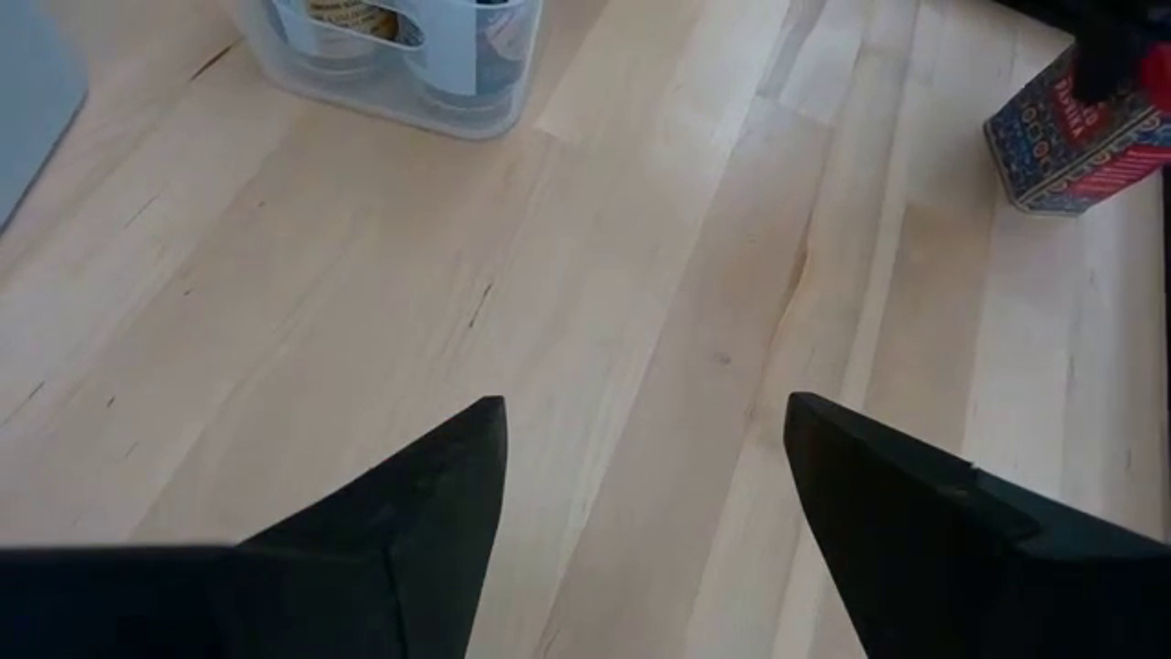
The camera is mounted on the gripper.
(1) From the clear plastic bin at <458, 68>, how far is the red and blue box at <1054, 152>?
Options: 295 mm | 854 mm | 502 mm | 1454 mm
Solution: 295 mm
